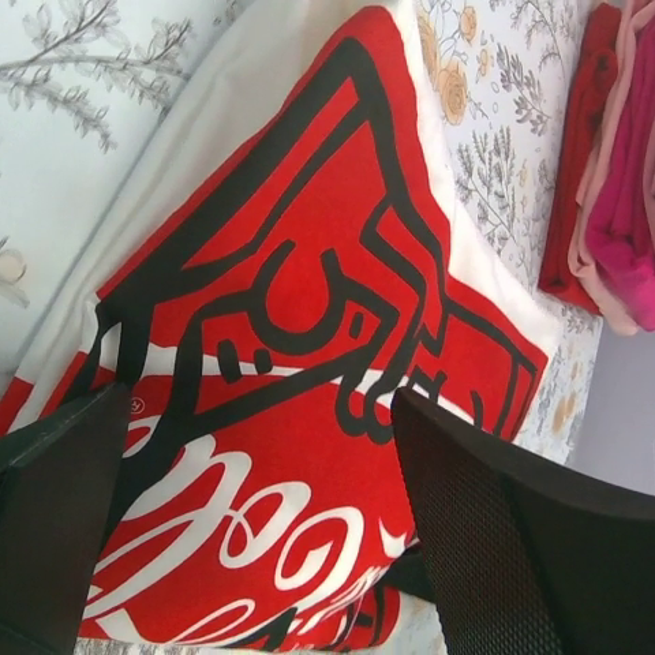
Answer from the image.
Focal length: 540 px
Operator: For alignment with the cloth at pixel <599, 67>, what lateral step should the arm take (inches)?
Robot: It's 10 inches right.
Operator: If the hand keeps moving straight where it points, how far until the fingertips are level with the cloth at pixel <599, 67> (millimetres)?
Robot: I'd say 325 millimetres.
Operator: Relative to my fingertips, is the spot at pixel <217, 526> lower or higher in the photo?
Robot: In the photo, the spot at pixel <217, 526> appears lower than the fingertips.
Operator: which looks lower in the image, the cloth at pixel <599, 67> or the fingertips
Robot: In the image, the fingertips appear lower than the cloth at pixel <599, 67>.
